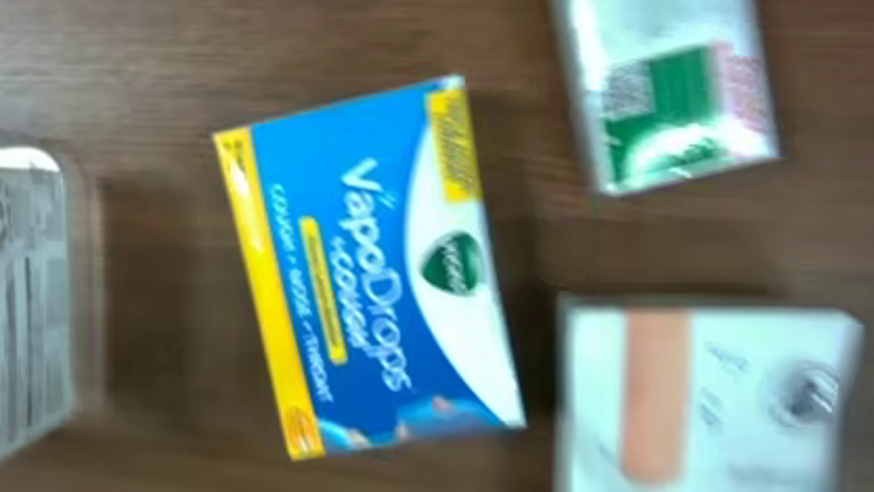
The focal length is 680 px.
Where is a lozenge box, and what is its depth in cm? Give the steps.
Position in the image: (353, 187)
Opposite edges: (338, 105), (405, 440)
Size in the image = √((405 - 338)² + (440 - 105)²) = 342 px
True size ≈ 10.9 cm
Distance from the camera = focal length × true size / size in the image = 680 × 10.9 / 342 = 21.7 cm
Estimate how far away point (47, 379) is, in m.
0.241
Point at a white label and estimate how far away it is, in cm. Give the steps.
Position in the image: (13, 294)
Opposite edges: (8, 168), (20, 446)
Size in the image = √((20 - 8)² + (446 - 168)²) = 278 px
True size ≈ 9.2 cm
Distance from the camera = focal length × true size / size in the image = 680 × 9.2 / 278 = 22.5 cm
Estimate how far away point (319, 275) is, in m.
0.218
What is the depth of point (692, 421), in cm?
20.2
